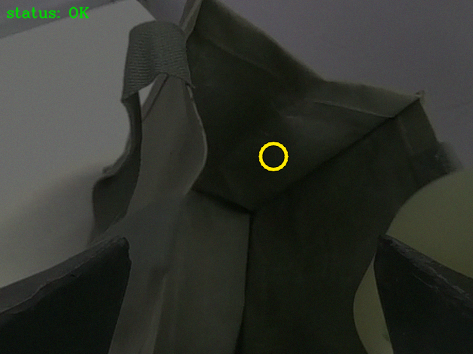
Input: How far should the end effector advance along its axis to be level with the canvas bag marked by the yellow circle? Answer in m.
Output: 0.200 metres
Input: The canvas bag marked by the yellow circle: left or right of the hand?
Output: right
